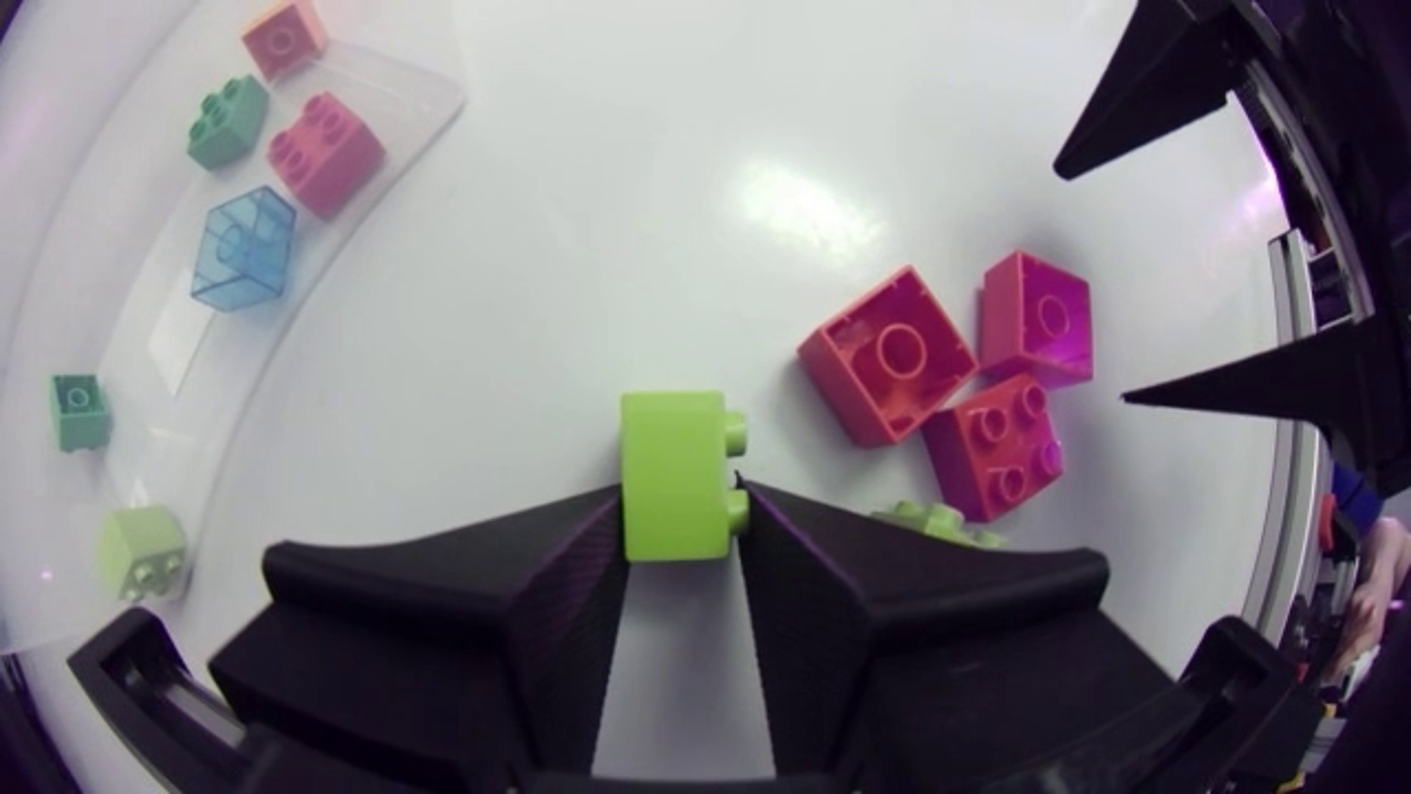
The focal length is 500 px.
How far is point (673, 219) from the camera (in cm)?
13.6
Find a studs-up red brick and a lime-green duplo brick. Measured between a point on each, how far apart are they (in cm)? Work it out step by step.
Studs-up red brick: at (993, 444), depth ~ 10.5 cm
Lime-green duplo brick: at (684, 508), depth ~ 8.8 cm
Gap across the image ~ 7.6 cm
Depth gap = 10.5 - 8.8 = 1.7 cm
Straight-line distance = sqrt(gap across the image**2 + depth gap**2) = sqrt(7.6**2 + 1.7**2) = 7.8 cm
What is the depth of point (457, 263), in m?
0.130
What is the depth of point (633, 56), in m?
0.151
